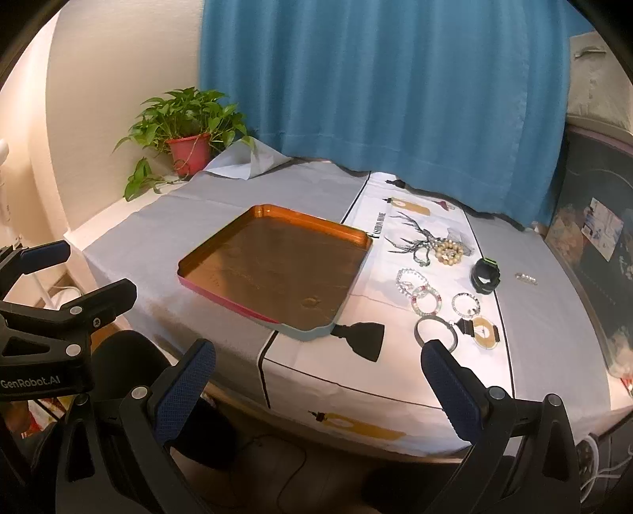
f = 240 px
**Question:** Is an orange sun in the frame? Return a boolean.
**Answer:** False

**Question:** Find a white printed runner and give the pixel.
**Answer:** column 395, row 356

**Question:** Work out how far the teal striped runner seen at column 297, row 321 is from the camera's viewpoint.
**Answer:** Not found.

